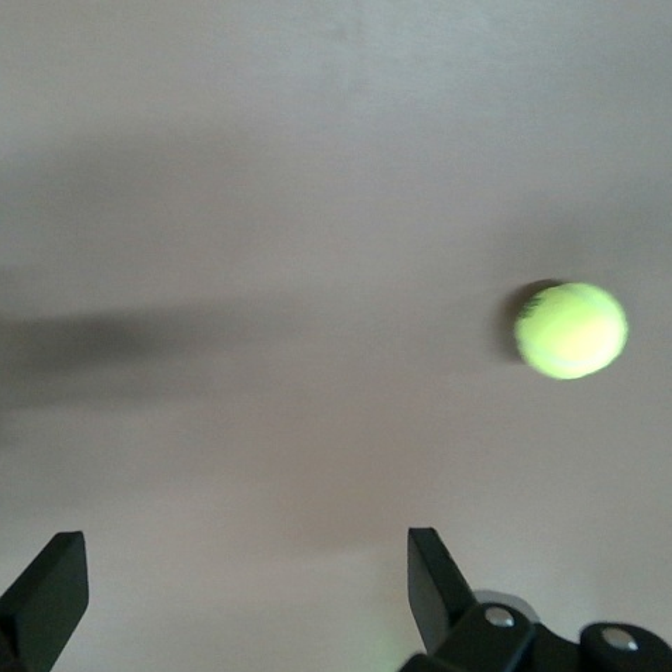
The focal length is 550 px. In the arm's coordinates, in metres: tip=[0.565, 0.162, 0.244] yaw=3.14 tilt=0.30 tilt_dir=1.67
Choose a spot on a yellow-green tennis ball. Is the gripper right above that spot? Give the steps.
Yellow-green tennis ball: at (572, 324)
Where the gripper would land: (252, 286)
Error right in the picture ≈ 0.214 m
Error up in the picture ≈ -0.019 m
Picture right, in the arm's axes = (cos(yaw), sin(yaw)) = (cos(3.14), sin(3.14)) = (-1.000, 0.002)
Picture up, in the arm's axes = (-sin(yaw), cos(yaw)) = (-0.002, -1.000)
Move = error right × picture right + error up × picture up = 0.214 × (-1.000, 0.002) + (-0.019) × (-0.002, -1.000) = (-0.214, 0.019) m
New position = tip + move = (0.565, 0.162) + (-0.214, 0.019) = (0.351, 0.181) m
Length of the move = √((-0.214)² + 0.019²) = 0.215 m
Lined up (within 0.02 m)? 0.215 ≥ 0.02, so no
